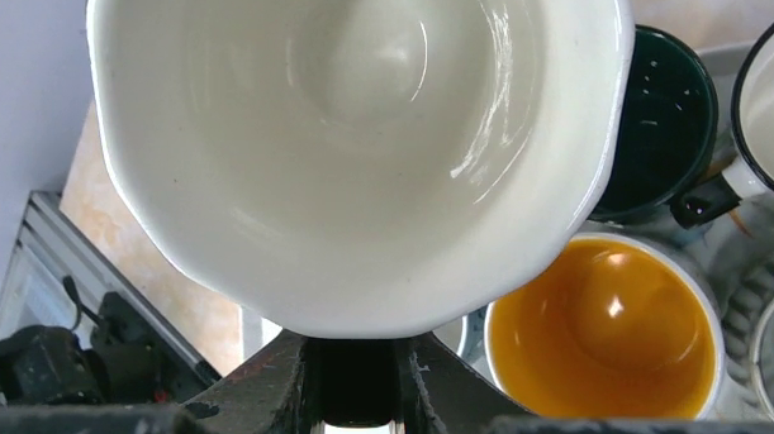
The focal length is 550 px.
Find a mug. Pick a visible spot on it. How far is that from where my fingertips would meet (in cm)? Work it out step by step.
Where the fingertips would meet: at (361, 300), depth ≈ 14.9 cm
Mug: at (669, 119), depth ≈ 27.4 cm
Forward = object depth − fingertip depth = 27.4 − 14.9 = 12.5 cm
Right of the fingertips ≈ 15.1 cm
Down from the fingertips ≈ -7.4 cm
Total distance = √(forward² + right² + down²) = √(12.5² + 15.1² + (-7.4)²) = 21.0 cm
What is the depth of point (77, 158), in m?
0.635
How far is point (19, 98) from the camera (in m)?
0.626
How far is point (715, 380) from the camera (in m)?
0.189
